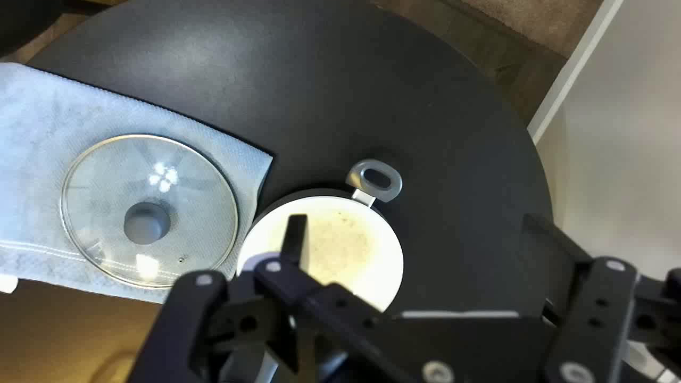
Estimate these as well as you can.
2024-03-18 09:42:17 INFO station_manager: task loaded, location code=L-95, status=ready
Find the distance between pixel (196, 367) and the camera. (in cm) Round it. Say it as you would aloud. Answer: eight centimetres
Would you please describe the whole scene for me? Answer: A dark, rounded tabletop holds a light-coloured pan with a grey loop handle, and a clear lid with a grey knob rests on a light blue cloth to its left. Black gripper parts fill much of the lower edge of the view, and a pale wall or panel is visible on the right.
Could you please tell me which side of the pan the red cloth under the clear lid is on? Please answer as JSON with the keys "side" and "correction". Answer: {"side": "left", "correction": "The cloth under the clear lid is light blue, not red."}
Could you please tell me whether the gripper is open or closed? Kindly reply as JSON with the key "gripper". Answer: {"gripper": "open"}
farther from camera: pixel (244, 288) than pixel (274, 243)? Return a boolean. Answer: false
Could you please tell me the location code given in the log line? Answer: The code is L-95.
Give the depth of the lid @ (112, 181) relative to the camera. (in cm) Round it. Say it as you would aloud. Answer: sixty centimetres
